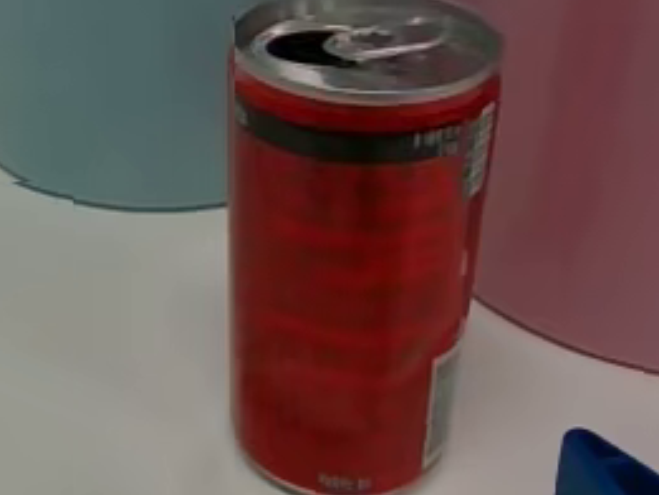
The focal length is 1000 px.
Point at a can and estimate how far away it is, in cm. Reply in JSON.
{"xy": [359, 157], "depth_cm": 17.2}
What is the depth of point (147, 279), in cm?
29.6
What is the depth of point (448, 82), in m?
0.170
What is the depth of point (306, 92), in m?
0.171
